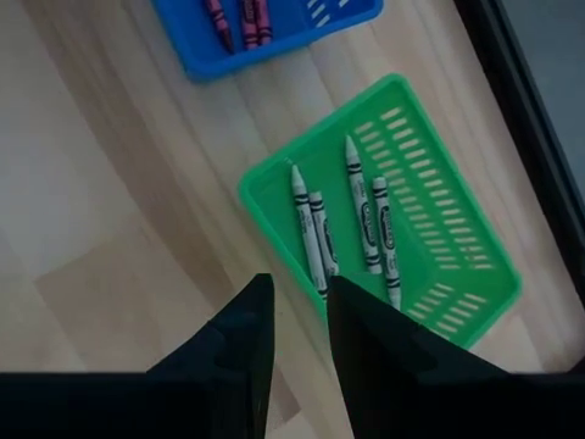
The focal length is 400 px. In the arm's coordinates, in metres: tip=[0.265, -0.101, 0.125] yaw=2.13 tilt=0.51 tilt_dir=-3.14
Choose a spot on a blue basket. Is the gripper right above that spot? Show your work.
Blue basket: pixel (305, 18)
Where the gripper would land: (219, 267)
Error right in the picture: about 0.051 m
Error up in the picture: about 0.158 m
Picture right, in the arm's axes = (cos(yaw), sin(yaw)) = (cos(2.13), sin(2.13)) = (-0.531, 0.848)
Picture up, in the arm's axes = (-sin(yaw), cos(yaw)) = (-0.848, -0.531)
Move = error right * picture right + error up * picture up = 0.051 * (-0.531, 0.848) + 0.158 * (-0.848, -0.531) = (-0.161, -0.041) m
Goal = tip + move = (0.265, -0.101) + (-0.161, -0.041) = (0.104, -0.142) m
Length of the move = sqrt((-0.161)^2 + (-0.041)^2) = 0.166 m
Lined up (within 0.02 m)? 0.166 >= 0.02, so no
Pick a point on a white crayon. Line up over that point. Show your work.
White crayon: pixel (351, 153)
Where the gripper would land: (219, 267)
Error right in the picture: about 0.083 m
Error up in the picture: about 0.073 m
Picture right, in the arm's axes = (cos(yaw), sin(yaw)) = (cos(2.13), sin(2.13)) = (-0.531, 0.848)
Picture up, in the arm's axes = (-sin(yaw), cos(yaw)) = (-0.848, -0.531)
Move = error right * picture right + error up * picture up = 0.083 * (-0.531, 0.848) + 0.073 * (-0.848, -0.531) = (-0.106, 0.032) m
Goal = tip + move = (0.265, -0.101) + (-0.106, 0.032) = (0.159, -0.069) m
Length of the move = sqrt((-0.106)^2 + 0.032^2) = 0.111 m
Lined up already (within 0.02 m)? 0.111 >= 0.02, so no
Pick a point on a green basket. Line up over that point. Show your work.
Green basket: pixel (460, 276)
Where the gripper would land: (219, 267)
Error right in the picture: about 0.157 m
Error up in the picture: about -0.006 m
Picture right, in the arm's axes = (cos(yaw), sin(yaw)) = (cos(2.13), sin(2.13)) = (-0.531, 0.848)
Picture up, in the arm's axes = (-sin(yaw), cos(yaw)) = (-0.848, -0.531)
Move = error right * picture right + error up * picture up = 0.157 * (-0.531, 0.848) + (-0.006) * (-0.848, -0.531) = (-0.078, 0.136) m
Goal = tip + move = (0.265, -0.101) + (-0.078, 0.136) = (0.187, 0.035) m
Length of the move = sqrt((-0.078)^2 + 0.136^2) = 0.157 m
Lined up already (within 0.02 m)? 0.157 >= 0.02, so no
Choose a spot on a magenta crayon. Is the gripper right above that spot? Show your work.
Magenta crayon: pixel (227, 28)
Where the gripper would land: (219, 267)
Error right in the picture: about 0.000 m
Error up in the picture: about 0.141 m
Picture right, in the arm's axes = (cos(yaw), sin(yaw)) = (cos(2.13), sin(2.13)) = (-0.531, 0.848)
Picture up, in the arm's axes = (-sin(yaw), cos(yaw)) = (-0.848, -0.531)
Move = error right * picture right + error up * picture up = 0.000 * (-0.531, 0.848) + 0.141 * (-0.848, -0.531) = (-0.120, -0.075) m
Goal = tip + move = (0.265, -0.101) + (-0.120, -0.075) = (0.145, -0.176) m
Length of the move = sqrt((-0.120)^2 + (-0.075)^2) = 0.142 m
Lined up (within 0.02 m)? 0.142 >= 0.02, so no
